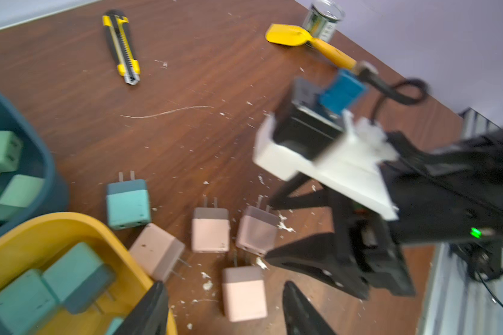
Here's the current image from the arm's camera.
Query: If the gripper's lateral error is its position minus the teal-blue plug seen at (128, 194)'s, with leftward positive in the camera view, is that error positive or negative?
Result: negative
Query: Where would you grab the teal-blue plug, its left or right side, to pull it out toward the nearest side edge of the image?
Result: left
